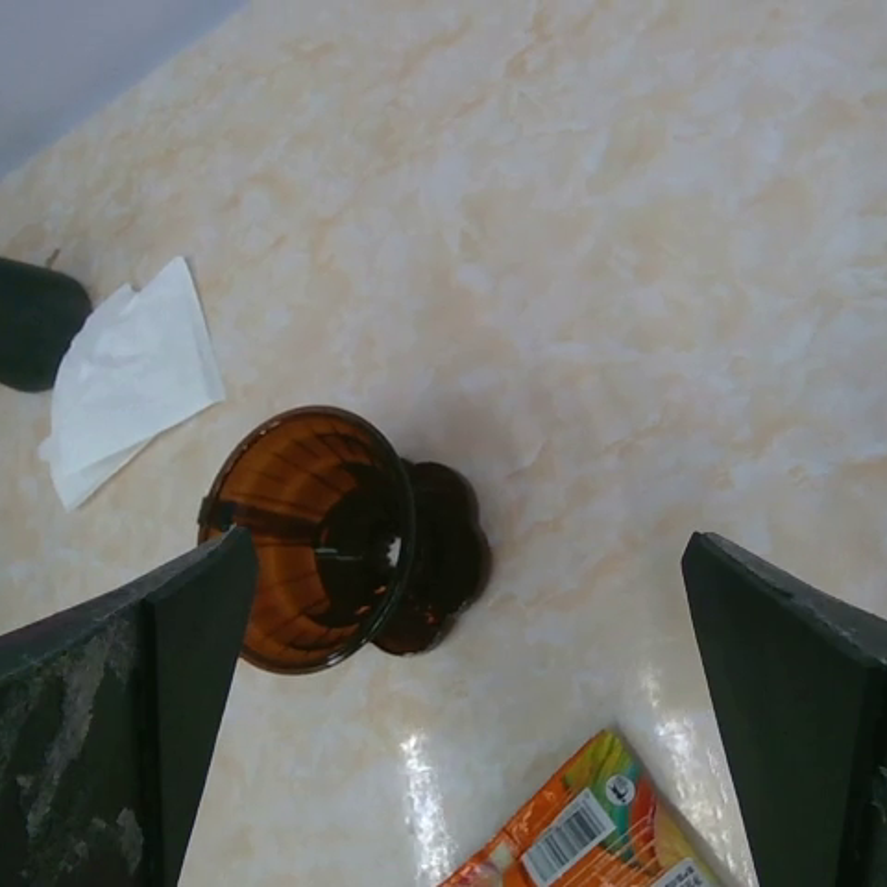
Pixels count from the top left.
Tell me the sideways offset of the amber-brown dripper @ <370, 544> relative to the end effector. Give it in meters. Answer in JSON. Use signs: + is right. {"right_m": -0.054}
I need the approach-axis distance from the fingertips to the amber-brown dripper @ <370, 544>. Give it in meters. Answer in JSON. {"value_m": 0.114}
